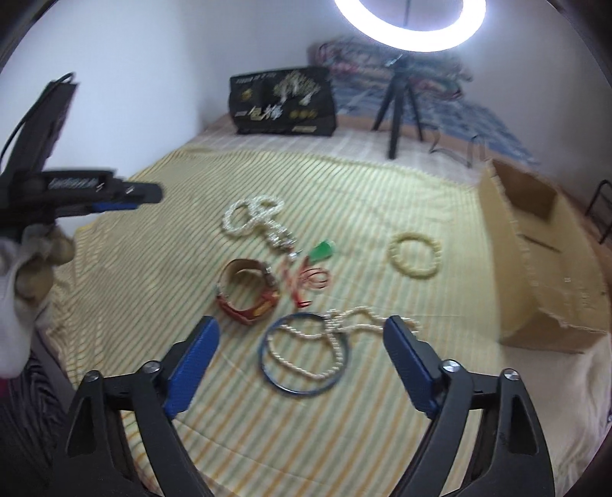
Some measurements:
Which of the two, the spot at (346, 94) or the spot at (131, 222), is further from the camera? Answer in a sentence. Of the two, the spot at (346, 94) and the spot at (131, 222), the farther is the spot at (346, 94).
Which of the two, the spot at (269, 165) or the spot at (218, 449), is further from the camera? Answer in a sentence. Of the two, the spot at (269, 165) and the spot at (218, 449), the farther is the spot at (269, 165).
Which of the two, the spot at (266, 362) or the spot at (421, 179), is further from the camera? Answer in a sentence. Of the two, the spot at (266, 362) and the spot at (421, 179), the farther is the spot at (421, 179).
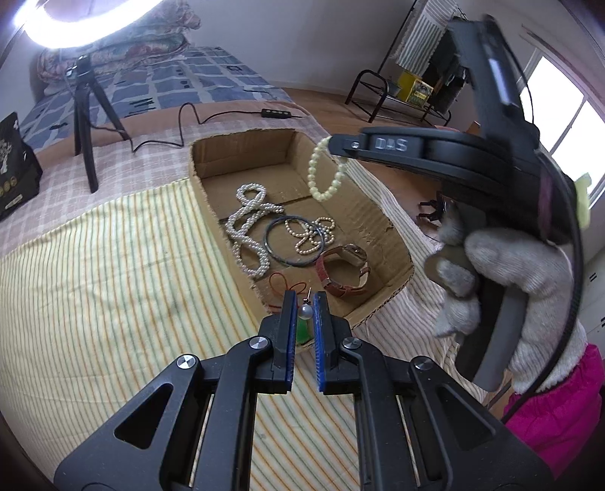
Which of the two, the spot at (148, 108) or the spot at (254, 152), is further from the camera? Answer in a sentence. Of the two, the spot at (148, 108) and the spot at (254, 152), the farther is the spot at (148, 108).
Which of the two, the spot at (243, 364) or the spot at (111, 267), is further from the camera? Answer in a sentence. Of the two, the spot at (243, 364) and the spot at (111, 267), the farther is the spot at (111, 267).
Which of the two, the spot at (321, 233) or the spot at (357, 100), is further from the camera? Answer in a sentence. Of the two, the spot at (321, 233) and the spot at (357, 100), the farther is the spot at (357, 100).
